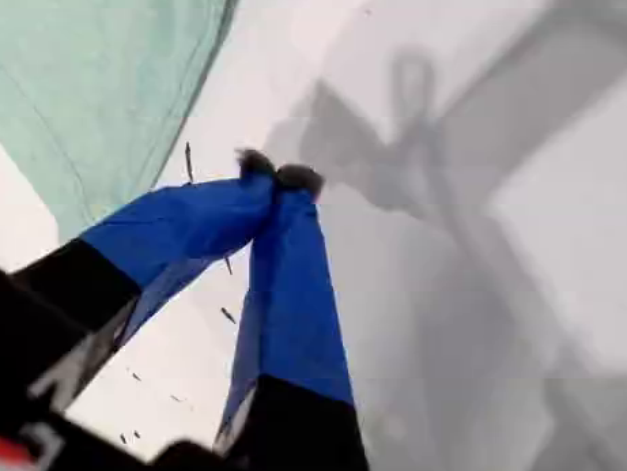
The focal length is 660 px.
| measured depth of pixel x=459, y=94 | 0.147 metres. |
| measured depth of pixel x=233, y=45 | 0.176 metres. |
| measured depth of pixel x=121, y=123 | 0.202 metres. |
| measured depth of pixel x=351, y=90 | 0.161 metres. |
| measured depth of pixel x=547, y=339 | 0.154 metres. |
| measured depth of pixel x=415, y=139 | 0.156 metres. |
